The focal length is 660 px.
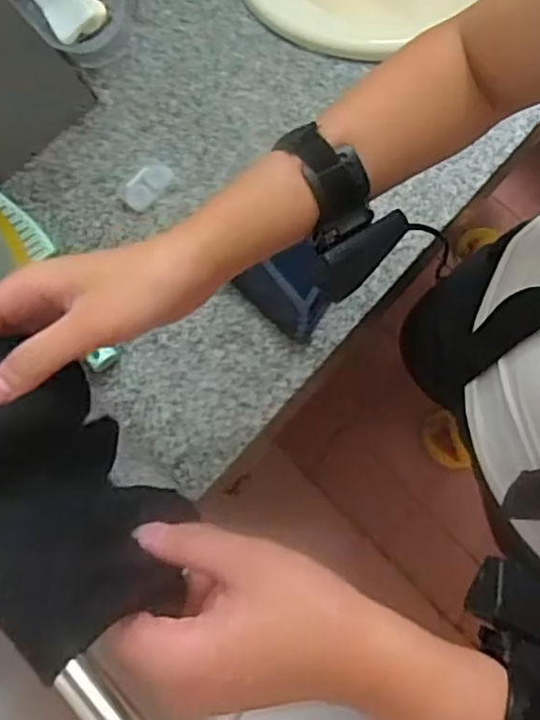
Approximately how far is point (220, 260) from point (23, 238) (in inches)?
17.44

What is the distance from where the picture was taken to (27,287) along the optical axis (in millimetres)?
349

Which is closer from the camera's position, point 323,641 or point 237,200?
point 323,641

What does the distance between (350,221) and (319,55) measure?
1.335ft

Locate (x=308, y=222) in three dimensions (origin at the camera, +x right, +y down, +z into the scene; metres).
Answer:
(0.024, -0.083, 0.388)

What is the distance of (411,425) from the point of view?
51.72 inches

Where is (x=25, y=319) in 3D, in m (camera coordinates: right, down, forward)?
(-0.116, -0.025, 0.355)

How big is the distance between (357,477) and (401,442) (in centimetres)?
10.8

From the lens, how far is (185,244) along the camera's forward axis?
35.1cm

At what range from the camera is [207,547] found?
0.344 m

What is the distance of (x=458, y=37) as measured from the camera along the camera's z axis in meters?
0.358

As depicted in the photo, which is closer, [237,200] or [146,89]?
[237,200]

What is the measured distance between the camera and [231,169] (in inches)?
28.04

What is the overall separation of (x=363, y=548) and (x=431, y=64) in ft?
3.630

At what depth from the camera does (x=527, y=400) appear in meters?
0.403

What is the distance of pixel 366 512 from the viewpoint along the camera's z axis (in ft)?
4.424

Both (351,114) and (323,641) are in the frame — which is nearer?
(323,641)

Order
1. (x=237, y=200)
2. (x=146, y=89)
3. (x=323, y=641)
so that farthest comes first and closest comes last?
1. (x=146, y=89)
2. (x=237, y=200)
3. (x=323, y=641)

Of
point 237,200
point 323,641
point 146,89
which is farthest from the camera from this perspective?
point 146,89

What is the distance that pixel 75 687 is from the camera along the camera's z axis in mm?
280

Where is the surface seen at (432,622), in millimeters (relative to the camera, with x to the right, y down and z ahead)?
(307, 455, 1281)

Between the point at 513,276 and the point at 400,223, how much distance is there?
3.77 inches

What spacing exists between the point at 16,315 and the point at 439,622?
1133 millimetres
